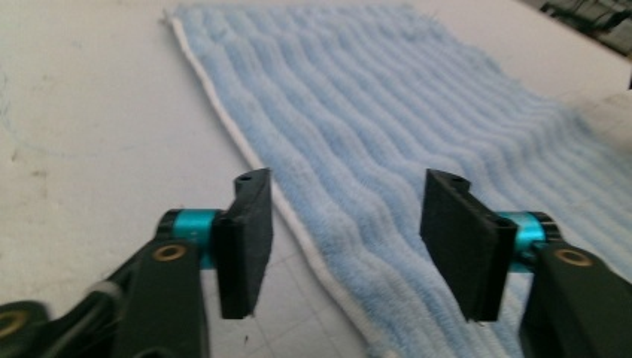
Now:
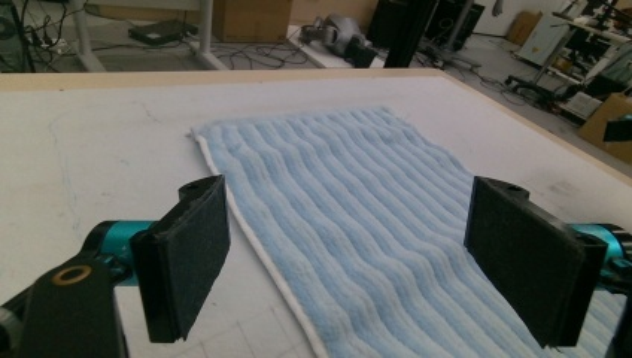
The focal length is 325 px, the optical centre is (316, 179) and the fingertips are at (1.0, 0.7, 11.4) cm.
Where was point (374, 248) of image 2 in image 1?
[392, 150]
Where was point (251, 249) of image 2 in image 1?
[231, 144]
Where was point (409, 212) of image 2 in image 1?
[435, 114]
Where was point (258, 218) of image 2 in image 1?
[243, 110]
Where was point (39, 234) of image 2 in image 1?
out of view
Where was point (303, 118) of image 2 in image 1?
[307, 8]
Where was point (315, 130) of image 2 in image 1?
[321, 21]
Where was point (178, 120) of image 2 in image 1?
[149, 4]
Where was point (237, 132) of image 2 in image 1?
[223, 18]
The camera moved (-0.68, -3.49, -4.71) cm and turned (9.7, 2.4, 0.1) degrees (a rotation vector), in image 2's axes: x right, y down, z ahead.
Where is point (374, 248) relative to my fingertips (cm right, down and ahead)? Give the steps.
Match in image 1: (392, 150)
Lens distortion: small
Corrected for the turn = (392, 150) rotated by (-9.7, -2.4, -0.1) degrees = (378, 205)
Parallax in y = 205 - 248 = -43 px
Pixels from centre = 205 - 179 = 26 px
Depth = (focal length × move down - pixels from centre × move ahead) / parallax = (325 × (-3.49) - 26 × (-4.71)) / (-43) = (-1134.25 - (-122.46)) / (-43) = -1011.79 / (-43) = 23.5 cm
Right of the camera = (x - centre x) × depth / focal length = (374 - 316) × 23.5 / 325 = 4.2 cm
Down from the camera = (y - centre y) × depth / focal length = (248 - 179) × 23.5 / 325 = 5.0 cm
Offset = (right, down, depth) - fingertips = (4.2, 5.0, 23.5) - (1.0, 0.7, 11.4) = (3.2, 4.3, 12.1) cm
Would closing now pinch that exact spot? no
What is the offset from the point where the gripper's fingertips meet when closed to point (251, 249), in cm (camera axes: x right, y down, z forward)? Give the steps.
Match in image 1: (231, 144)
Lens distortion: small
Corrected for the turn = (231, 144) rotated by (-9.7, -2.4, -0.1) degrees = (217, 199)
Parallax in y = 199 - 249 = -50 px
Pixels from centre = 199 - 179 = 20 px
Depth = (focal length × move down - pixels from centre × move ahead) / parallax = (325 × (-3.49) - 20 × (-4.71)) / (-50) = (-1134.25 - (-94.2)) / (-50) = -1040.05 / (-50) = 20.8 cm
Right of the camera = (x - centre x) × depth / focal length = (251 - 316) × 20.8 / 325 = -4.2 cm
Down from the camera = (y - centre y) × depth / focal length = (249 - 179) × 20.8 / 325 = 4.5 cm
Offset = (right, down, depth) - fingertips = (-4.2, 4.5, 20.8) - (1.0, 0.7, 11.4) = (-5.2, 3.8, 9.4) cm
Would closing now pinch that exact spot? no
